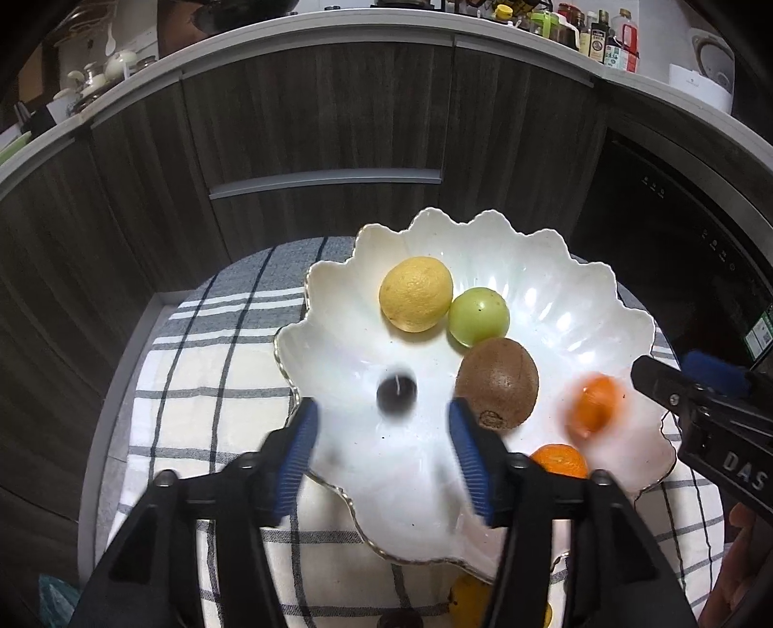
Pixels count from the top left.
> How far should the jaws open to grab the dark plum seen at (396, 395)? In centimeters, please. Format: JSON
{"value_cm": 2.8}
> closest to cam between the small orange seen at (559, 459) and the white scalloped bowl seen at (555, 270)? Format: JSON
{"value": "small orange"}
> what depth is the dark plum seen at (396, 395) at
In centimeters, please. Format: JSON
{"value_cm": 20.5}
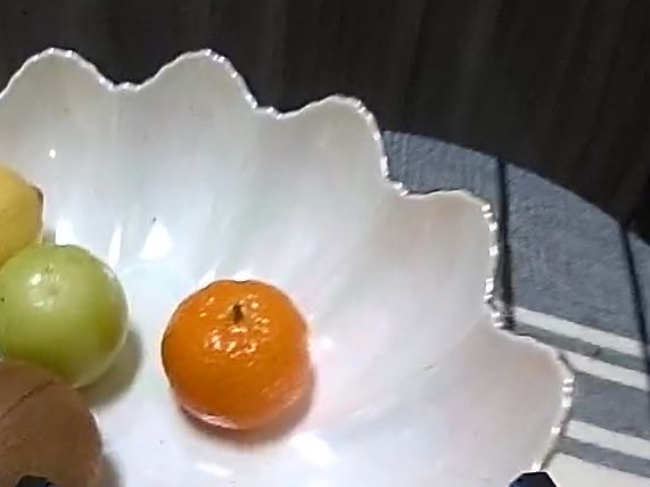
> How far should the jaws open to grab the mandarin seen at (236, 352)? In centimeters, please. Format: JSON
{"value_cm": 4.8}
> closest to cam between the green fruit seen at (57, 306) and the checked cloth seen at (649, 378)? Format: JSON
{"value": "green fruit"}
> what depth is the white scalloped bowl seen at (387, 241) at
In centimeters, please. Format: JSON
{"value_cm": 23.2}
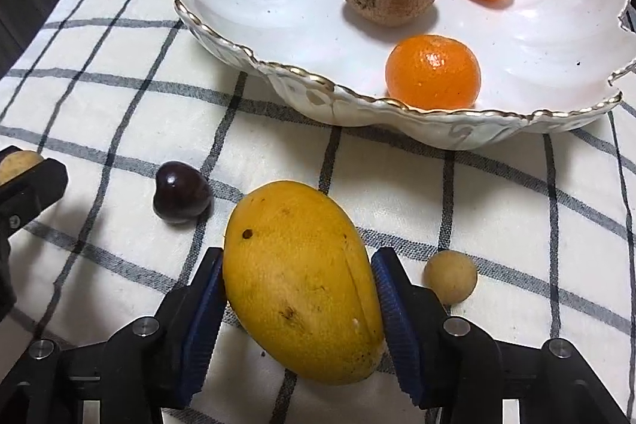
> closest to cam between the dark plum seen at (182, 194) and the yellow mango seen at (304, 283)? Format: JSON
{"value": "yellow mango"}
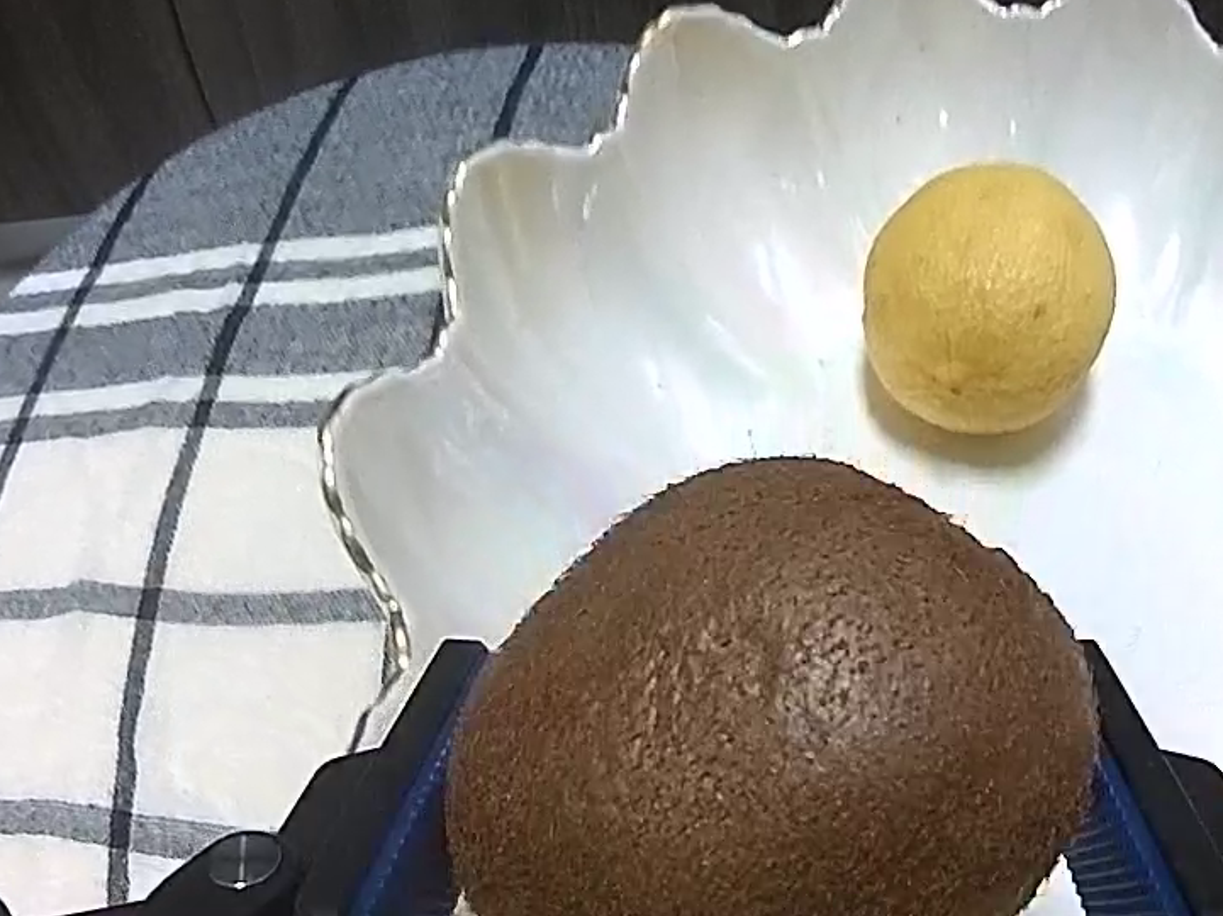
> closest to cam between the yellow lemon seen at (986, 294) and the brown kiwi seen at (767, 769)? Format: JSON
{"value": "brown kiwi"}
